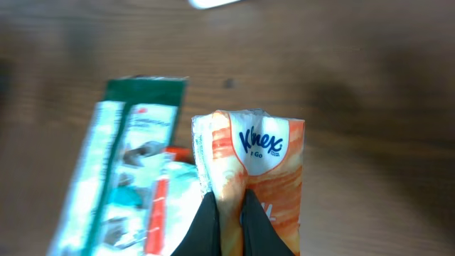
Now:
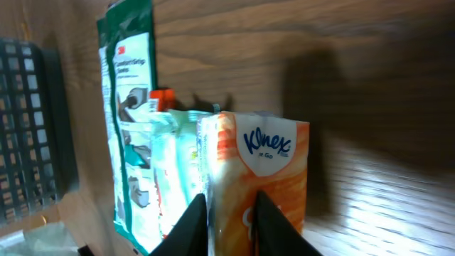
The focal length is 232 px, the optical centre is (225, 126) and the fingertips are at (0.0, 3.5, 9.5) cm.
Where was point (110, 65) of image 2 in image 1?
[123, 117]
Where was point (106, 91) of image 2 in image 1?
[108, 136]
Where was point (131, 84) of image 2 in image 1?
[149, 138]
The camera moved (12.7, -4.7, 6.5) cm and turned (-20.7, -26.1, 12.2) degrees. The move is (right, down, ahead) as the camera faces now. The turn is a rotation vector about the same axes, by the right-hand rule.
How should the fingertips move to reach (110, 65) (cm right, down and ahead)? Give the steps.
Match in image 1: (123, 117)
Lens distortion: small
With the camera's turn undone = (123, 117) rotated by (20.7, 26.1, -12.2) degrees = (223, 43)
Shift in x = 223 - 110 = 113 px
Pixels from centre = 223 - 225 = -2 px
Depth = (focal length × move right - pixels from centre × move ahead) / shift = (232 × 12.7 - (-2) × 6.5) / 113 = (2946.4 - (-13)) / 113 = 2959.4 / 113 = 26.2 cm
Right of the camera ≈ -13.1 cm
Down from the camera ≈ -7.1 cm
From the fingertips = (right, down, depth) - fingertips = (-13.1, -7.1, 26.2) - (0.0, 3.5, 9.5) = (-13.1, -10.6, 16.7) cm
Between the fingers? no
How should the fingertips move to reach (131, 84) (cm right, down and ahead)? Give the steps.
Match in image 1: (149, 138)
Lens distortion: small
With the camera's turn undone = (149, 138) rotated by (20.7, 26.1, -12.2) degrees = (252, 57)
Shift in x = 252 - 131 = 121 px
Pixels from centre = 252 - 225 = 27 px
Depth = (focal length × move right - pixels from centre × move ahead) / shift = (232 × 12.7 - 27 × 6.5) / 121 = (2946.4 - 175.5) / 121 = 2770.9 / 121 = 22.9 cm
Right of the camera = (x - centre x) × depth / focal length = (131 - 225) × 22.9 / 232 = -9.3 cm
Down from the camera = (y - centre y) × depth / focal length = (84 - 126) × 22.9 / 232 = -4.1 cm
From the fingertips = (right, down, depth) - fingertips = (-9.3, -4.1, 22.9) - (0.0, 3.5, 9.5) = (-9.3, -7.6, 13.4) cm
Between the fingers? no
